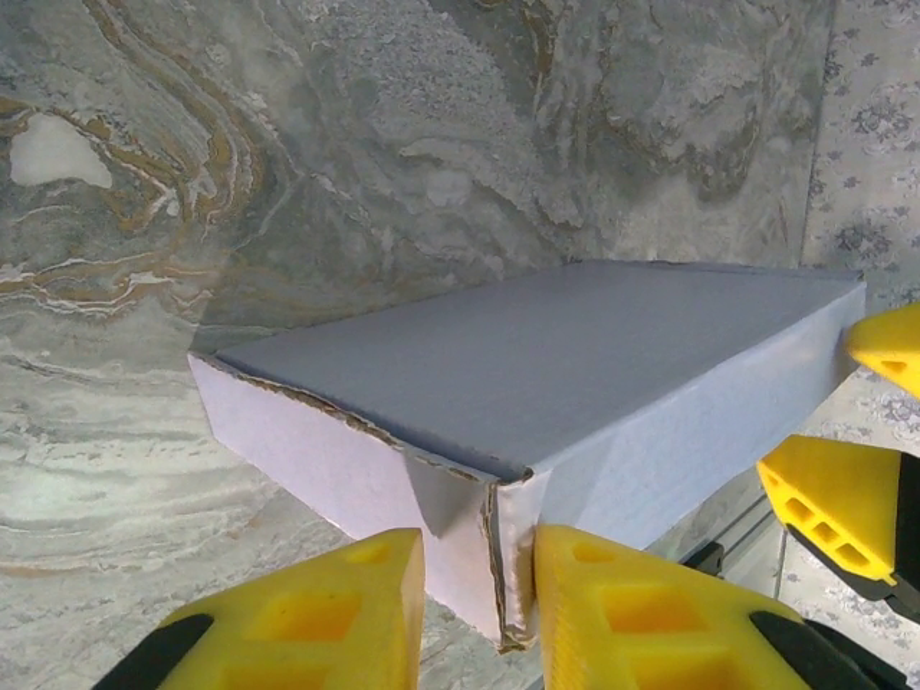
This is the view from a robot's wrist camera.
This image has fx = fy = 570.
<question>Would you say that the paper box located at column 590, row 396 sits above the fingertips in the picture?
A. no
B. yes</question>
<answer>B</answer>
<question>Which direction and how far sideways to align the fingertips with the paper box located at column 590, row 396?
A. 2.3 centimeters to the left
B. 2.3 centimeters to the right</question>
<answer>B</answer>
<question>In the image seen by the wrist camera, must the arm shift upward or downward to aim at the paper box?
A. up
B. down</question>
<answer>A</answer>
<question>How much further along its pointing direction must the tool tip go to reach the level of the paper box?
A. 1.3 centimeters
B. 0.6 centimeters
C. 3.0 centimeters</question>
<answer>C</answer>
